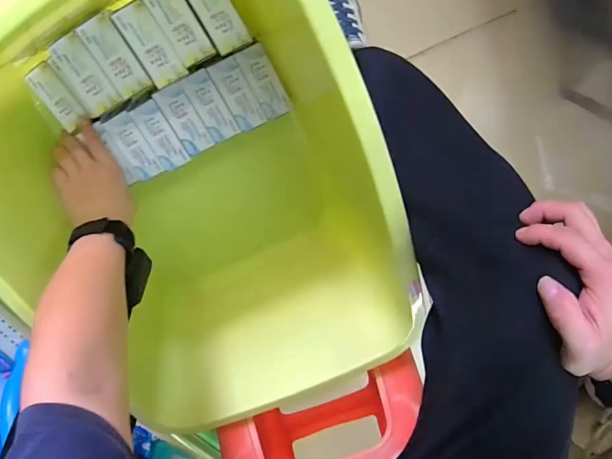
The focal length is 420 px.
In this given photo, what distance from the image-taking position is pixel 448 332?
325 mm

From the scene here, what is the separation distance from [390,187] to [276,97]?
0.219 m

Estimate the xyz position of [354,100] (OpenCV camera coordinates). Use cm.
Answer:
(3.9, -9.6, 30.5)

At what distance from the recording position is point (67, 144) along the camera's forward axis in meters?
0.451

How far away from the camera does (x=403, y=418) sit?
48.1 centimetres

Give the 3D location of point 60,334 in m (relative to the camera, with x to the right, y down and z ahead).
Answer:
(-0.168, 0.072, 0.247)

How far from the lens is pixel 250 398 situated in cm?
50.5

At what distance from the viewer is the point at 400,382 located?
1.700 ft

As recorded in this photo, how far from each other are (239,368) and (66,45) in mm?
457

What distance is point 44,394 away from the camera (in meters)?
0.210

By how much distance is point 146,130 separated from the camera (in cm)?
47.9

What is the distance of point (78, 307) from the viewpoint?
277 mm

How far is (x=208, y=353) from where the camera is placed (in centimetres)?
57.2

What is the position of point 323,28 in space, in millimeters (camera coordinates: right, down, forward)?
(18, -142, 273)
